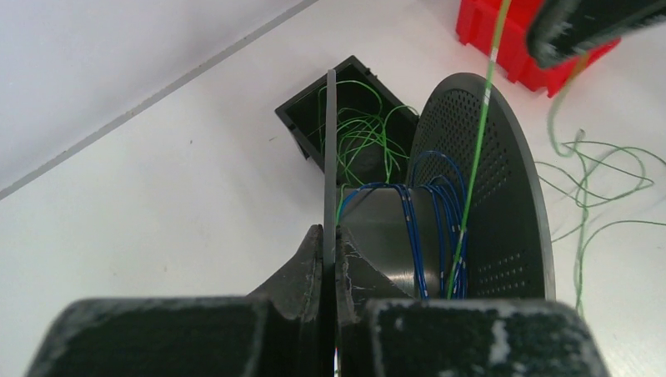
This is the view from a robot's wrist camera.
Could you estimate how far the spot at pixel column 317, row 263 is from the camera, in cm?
10.1

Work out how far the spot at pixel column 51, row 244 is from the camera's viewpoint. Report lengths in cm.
50.6

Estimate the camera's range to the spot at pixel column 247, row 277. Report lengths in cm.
44.5

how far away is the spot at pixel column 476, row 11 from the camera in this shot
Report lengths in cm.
45.2

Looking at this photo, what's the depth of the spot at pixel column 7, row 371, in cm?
45.0

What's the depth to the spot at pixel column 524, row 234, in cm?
12.1

